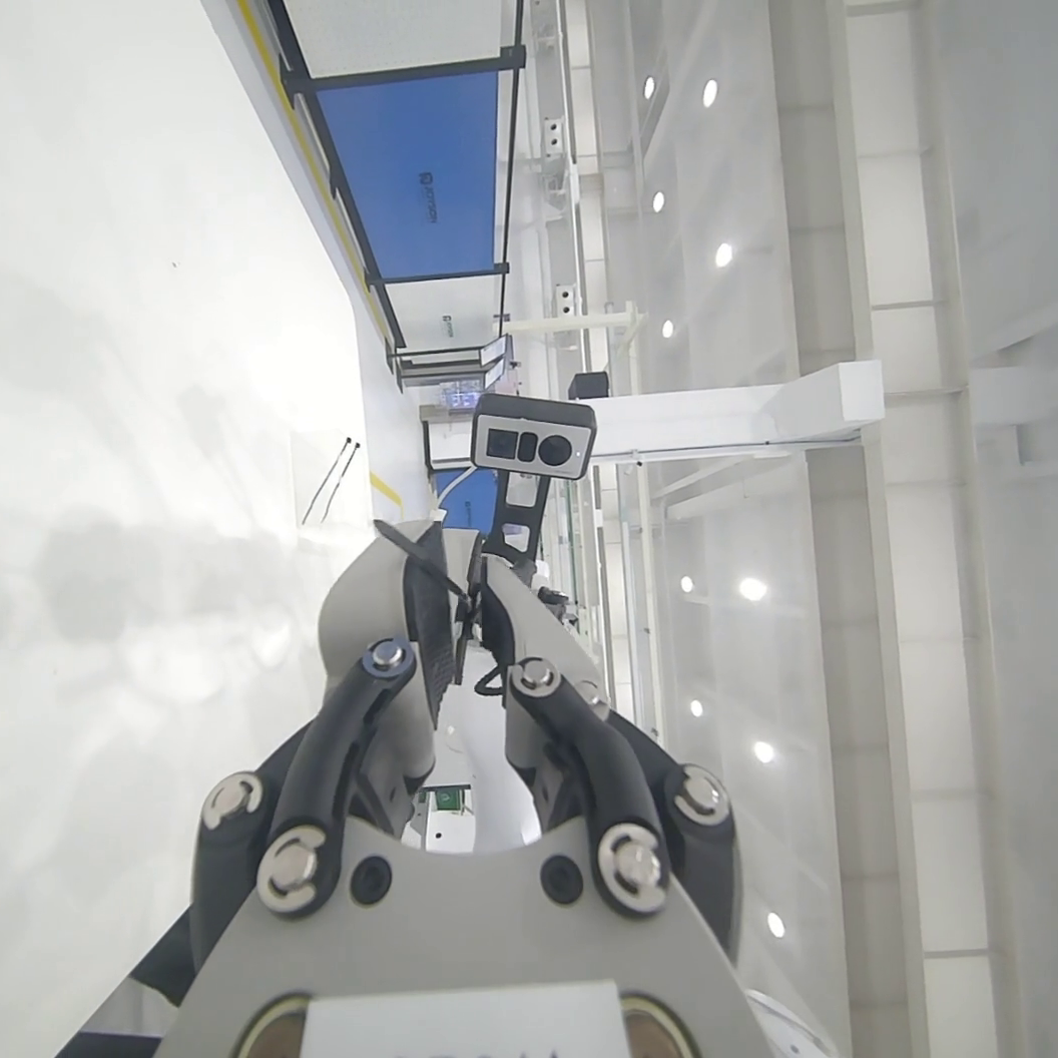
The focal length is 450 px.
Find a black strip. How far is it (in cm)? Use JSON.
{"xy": [511, 56], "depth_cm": 171.8}
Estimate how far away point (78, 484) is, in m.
0.196
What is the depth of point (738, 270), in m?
3.362
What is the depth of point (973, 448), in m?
2.329
